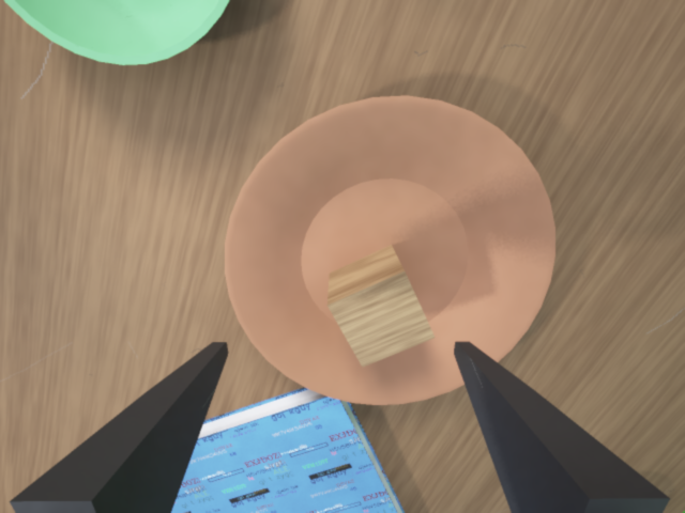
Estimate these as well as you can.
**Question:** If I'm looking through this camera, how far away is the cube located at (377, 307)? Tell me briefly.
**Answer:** The camera is 14.5cm from the cube located at (377, 307).

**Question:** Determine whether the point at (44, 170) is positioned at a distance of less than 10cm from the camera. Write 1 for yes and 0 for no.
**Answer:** 0

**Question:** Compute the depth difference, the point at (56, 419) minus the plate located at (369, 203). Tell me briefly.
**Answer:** Estimated 5.1cm.

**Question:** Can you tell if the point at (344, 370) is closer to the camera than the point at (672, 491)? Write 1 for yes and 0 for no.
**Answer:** 1

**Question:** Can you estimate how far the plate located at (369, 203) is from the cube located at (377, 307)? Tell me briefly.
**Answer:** Just about 5.5cm.

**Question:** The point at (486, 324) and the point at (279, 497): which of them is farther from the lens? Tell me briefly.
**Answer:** The point at (279, 497) is more distant.

